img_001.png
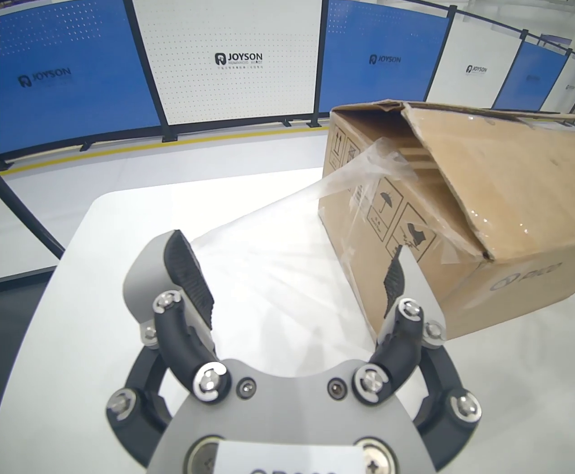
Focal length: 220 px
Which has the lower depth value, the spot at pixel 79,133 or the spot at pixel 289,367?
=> the spot at pixel 289,367
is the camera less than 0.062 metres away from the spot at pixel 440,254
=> no
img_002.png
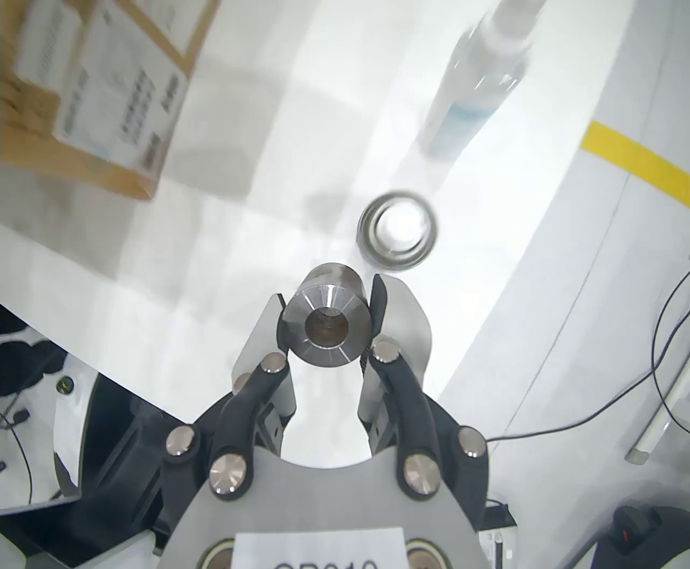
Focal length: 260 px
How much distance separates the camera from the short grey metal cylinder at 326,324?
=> 0.10 metres
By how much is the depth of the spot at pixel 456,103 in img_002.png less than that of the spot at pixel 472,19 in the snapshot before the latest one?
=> 1.93 metres
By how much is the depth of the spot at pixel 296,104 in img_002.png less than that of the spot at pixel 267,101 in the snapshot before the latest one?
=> 1.96 metres
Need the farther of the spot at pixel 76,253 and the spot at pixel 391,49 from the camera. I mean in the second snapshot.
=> the spot at pixel 76,253
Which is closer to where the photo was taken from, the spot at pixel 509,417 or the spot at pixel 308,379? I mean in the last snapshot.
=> the spot at pixel 308,379
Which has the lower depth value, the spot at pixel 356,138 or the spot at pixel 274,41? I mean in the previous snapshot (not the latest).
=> the spot at pixel 356,138
